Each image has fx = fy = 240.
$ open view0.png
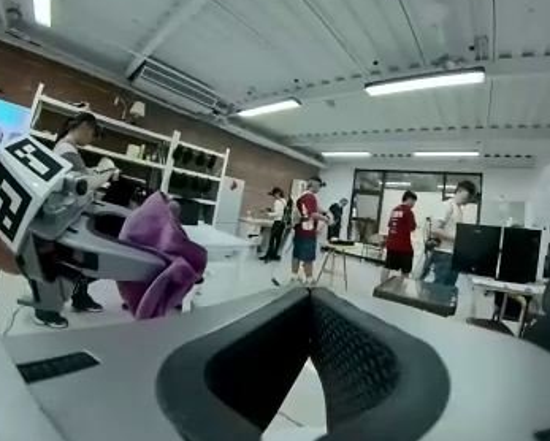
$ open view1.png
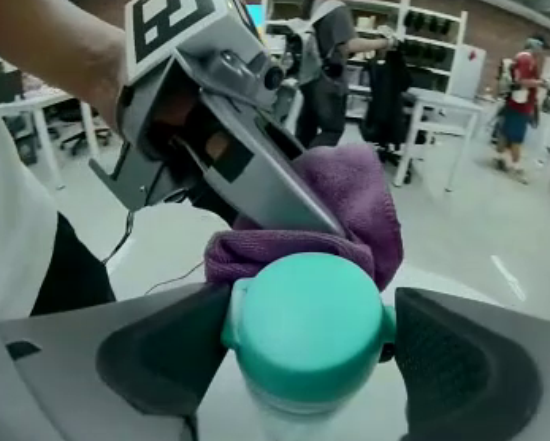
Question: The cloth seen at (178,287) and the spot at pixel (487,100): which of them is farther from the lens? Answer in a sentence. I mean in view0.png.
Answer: Comparing the spot at pixel (487,100) and the cloth seen at (178,287), the more distant object is the spot at pixel (487,100).

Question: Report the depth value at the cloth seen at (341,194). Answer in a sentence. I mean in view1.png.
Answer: The distance between the lens and the cloth seen at (341,194) is 13 cm.

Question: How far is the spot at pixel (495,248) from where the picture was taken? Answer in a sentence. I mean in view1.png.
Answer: The estimated depth of the spot at pixel (495,248) from the camera is 121 cm.

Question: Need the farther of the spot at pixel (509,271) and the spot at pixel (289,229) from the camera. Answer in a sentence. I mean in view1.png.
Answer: In terms of distance to the camera, between the spot at pixel (509,271) and the spot at pixel (289,229) the larger belongs to the spot at pixel (509,271).

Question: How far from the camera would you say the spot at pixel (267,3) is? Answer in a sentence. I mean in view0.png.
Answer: The distance between the lens and the spot at pixel (267,3) is 158 cm.

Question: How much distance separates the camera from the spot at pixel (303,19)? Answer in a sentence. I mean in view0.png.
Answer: The spot at pixel (303,19) sits 170 cm from the camera.

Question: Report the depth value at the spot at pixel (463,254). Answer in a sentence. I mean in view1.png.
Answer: Judging by eye, the spot at pixel (463,254) is 121 cm from the camera.

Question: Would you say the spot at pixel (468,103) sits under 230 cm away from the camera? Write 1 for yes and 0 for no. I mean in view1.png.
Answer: 1

